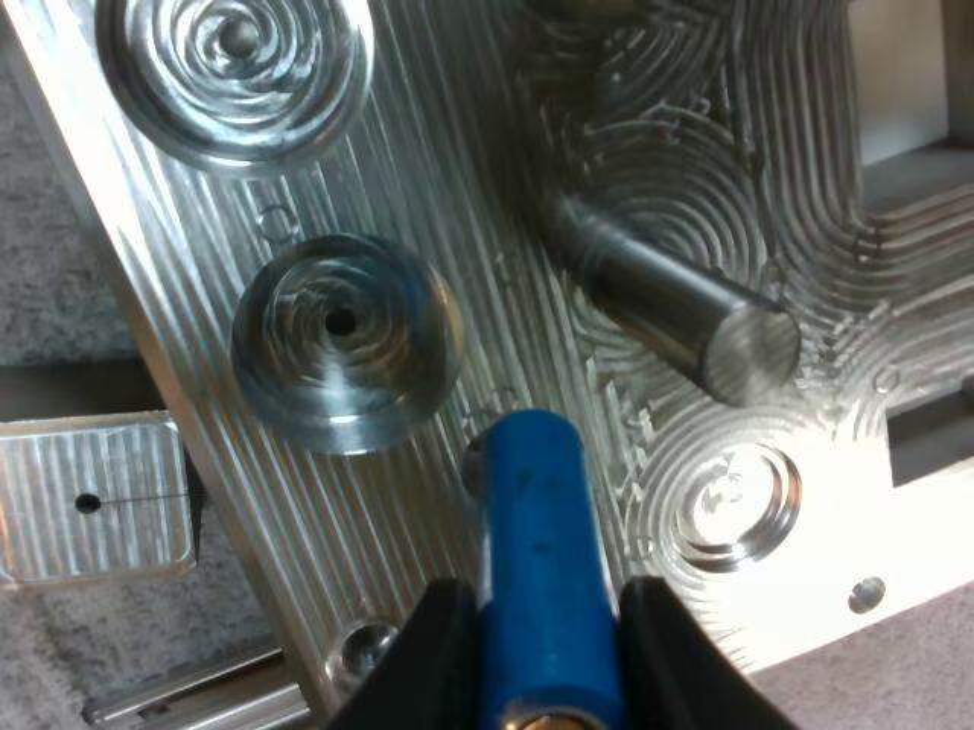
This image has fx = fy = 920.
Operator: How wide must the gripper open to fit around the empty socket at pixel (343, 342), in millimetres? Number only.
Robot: 40
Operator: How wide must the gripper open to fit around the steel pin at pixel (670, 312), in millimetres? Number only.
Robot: 16
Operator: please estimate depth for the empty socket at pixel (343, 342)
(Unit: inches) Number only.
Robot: 6.6
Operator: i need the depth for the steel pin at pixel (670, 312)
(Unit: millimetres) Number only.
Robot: 146
